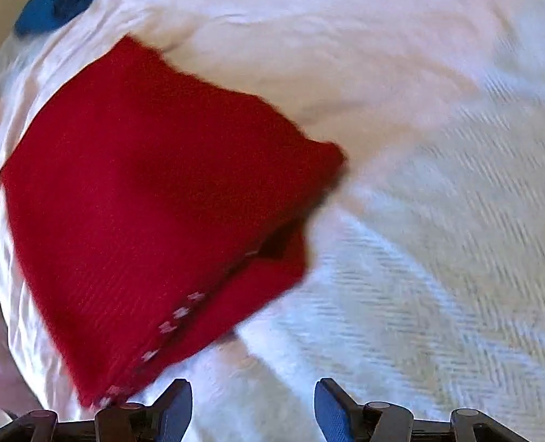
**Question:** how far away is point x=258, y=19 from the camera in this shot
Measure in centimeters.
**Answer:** Somewhere near 39 cm.

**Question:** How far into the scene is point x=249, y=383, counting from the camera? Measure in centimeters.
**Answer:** It's about 24 cm away.

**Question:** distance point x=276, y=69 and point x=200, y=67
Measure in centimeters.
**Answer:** 10 cm

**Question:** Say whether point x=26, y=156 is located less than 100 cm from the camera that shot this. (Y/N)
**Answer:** Y.

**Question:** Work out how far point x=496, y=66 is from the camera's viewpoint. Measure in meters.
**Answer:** 0.25 m from the camera.

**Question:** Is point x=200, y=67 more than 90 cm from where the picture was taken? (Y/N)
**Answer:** N.

